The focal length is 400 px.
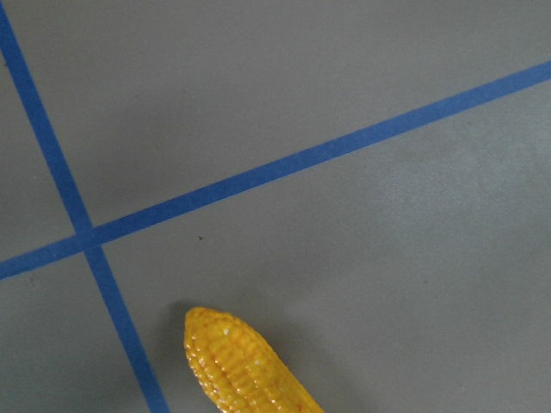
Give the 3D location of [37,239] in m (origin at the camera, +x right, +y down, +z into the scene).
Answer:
(-0.129, 0.019, 0.215)

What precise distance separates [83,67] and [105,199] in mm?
72

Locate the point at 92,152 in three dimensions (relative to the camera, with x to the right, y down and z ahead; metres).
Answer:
(-0.099, -0.028, 0.215)

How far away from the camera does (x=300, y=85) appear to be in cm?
21.9

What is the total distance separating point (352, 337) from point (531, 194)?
132mm

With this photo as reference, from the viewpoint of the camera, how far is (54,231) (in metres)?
0.216

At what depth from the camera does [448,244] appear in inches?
8.95

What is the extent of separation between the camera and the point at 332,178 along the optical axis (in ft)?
0.729

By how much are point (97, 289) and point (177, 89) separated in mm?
118

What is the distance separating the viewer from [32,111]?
0.212 meters

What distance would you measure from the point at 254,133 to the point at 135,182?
0.230 feet

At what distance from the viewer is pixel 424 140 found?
0.224 meters

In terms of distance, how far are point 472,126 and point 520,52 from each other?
1.98 inches

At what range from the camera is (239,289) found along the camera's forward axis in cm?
22.3

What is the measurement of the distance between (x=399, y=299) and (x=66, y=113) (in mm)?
211

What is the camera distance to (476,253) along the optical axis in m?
0.228

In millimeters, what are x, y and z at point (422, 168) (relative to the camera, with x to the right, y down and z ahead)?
(83, -21, 224)

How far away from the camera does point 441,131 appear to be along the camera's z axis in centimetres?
22.4
